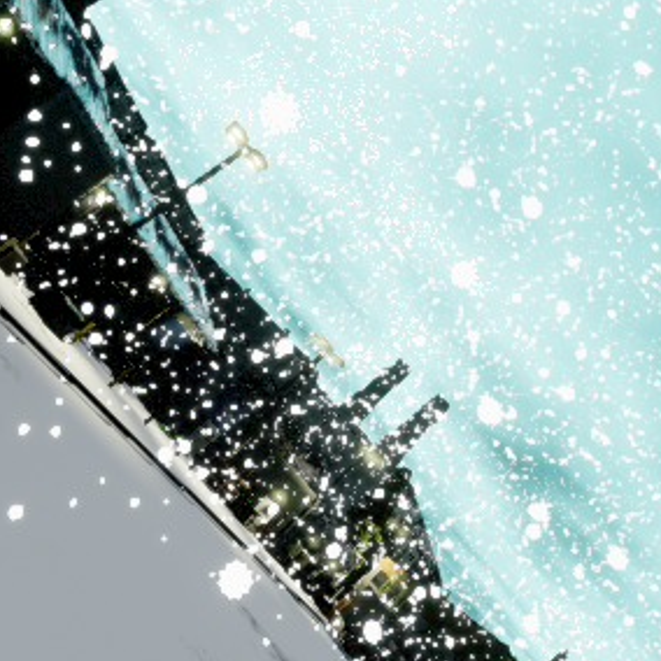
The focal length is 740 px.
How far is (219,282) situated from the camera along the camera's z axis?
56.6m

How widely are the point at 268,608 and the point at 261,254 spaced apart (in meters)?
26.0

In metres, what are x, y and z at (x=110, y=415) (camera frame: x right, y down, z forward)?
(-7.46, 2.61, 26.11)

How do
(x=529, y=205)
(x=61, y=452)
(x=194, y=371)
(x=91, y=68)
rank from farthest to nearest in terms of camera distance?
(x=194, y=371) > (x=91, y=68) > (x=61, y=452) > (x=529, y=205)

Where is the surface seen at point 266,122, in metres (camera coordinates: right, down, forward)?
(-0.23, -0.74, 2.52)

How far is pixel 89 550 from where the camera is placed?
12317mm

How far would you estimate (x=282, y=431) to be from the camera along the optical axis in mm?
63250

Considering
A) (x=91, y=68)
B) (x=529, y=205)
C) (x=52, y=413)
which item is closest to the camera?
(x=529, y=205)

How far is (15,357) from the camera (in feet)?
60.2

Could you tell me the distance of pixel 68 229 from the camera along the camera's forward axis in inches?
1766

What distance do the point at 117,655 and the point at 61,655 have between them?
181 cm

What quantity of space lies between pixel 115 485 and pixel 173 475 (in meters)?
12.7

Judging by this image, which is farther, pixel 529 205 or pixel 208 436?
pixel 208 436

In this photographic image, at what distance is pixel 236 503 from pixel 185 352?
38.8 ft

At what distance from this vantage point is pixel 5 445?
12.1 metres

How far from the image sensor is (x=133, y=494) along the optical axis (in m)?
20.3

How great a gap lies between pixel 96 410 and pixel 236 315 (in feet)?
99.4

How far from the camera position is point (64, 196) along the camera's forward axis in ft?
56.0

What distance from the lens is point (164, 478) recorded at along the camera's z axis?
2986 centimetres

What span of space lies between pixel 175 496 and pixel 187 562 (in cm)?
865

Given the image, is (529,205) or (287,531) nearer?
(529,205)

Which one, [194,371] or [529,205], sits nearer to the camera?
[529,205]

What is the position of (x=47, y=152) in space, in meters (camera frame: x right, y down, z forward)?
(-6.22, -4.01, 16.05)
